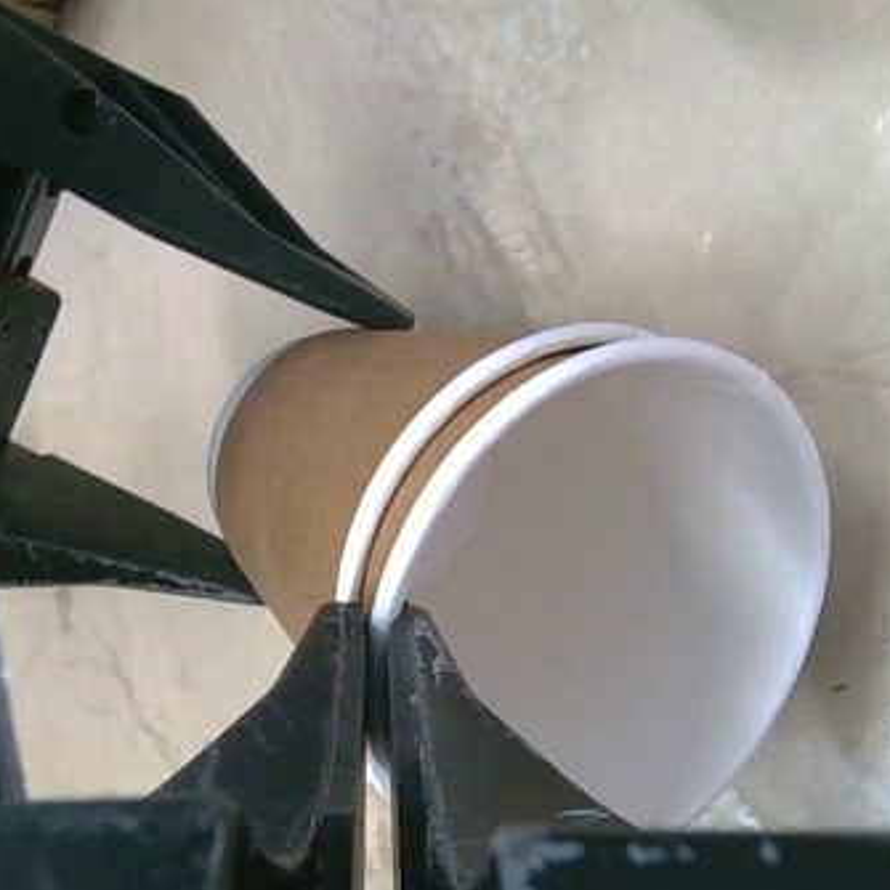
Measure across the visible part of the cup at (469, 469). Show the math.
True size ≈ 11.6 cm
Edges: (270, 359), (802, 654)
Size in pixels = √((802 − 270)² + (654 − 359)²) = 608 px
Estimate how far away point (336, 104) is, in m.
0.317
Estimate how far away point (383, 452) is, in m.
0.154
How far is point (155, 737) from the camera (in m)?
0.383
